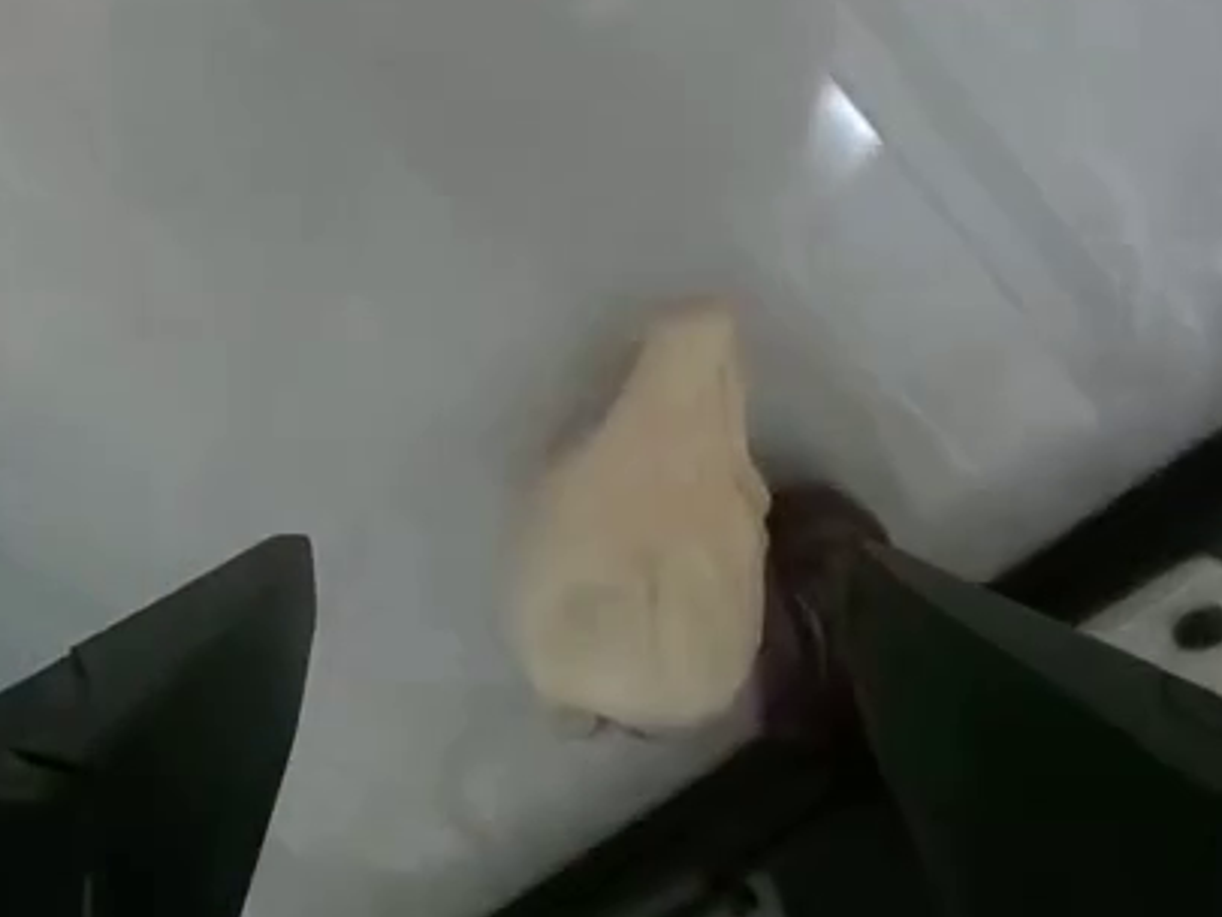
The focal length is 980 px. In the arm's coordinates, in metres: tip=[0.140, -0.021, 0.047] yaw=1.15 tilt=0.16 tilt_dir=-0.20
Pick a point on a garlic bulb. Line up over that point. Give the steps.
Garlic bulb: at (650, 529)
Where the gripper would land: (554, 344)
Offset right in the picture ≈ 0.014 m
Offset up in the picture ≈ -0.022 m
Picture right, in the arm's axes = (cos(yaw), sin(yaw)) = (cos(1.15), sin(1.15)) = (0.408, 0.913)
Picture up, in the arm's axes = (-sin(yaw), cos(yaw)) = (-0.913, 0.408)
Move = offset right × picture right + offset up × picture up = 0.014 × (0.408, 0.913) + (-0.022) × (-0.913, 0.408) = (0.026, 0.004) m
New position = tip + move = (0.140, -0.021) + (0.026, 0.004) = (0.166, -0.017) m
Length of the move = √(0.026² + 0.004²) = 0.026 m
Lined up before moving (within 0.02 m)? 0.026 ≥ 0.02, so no
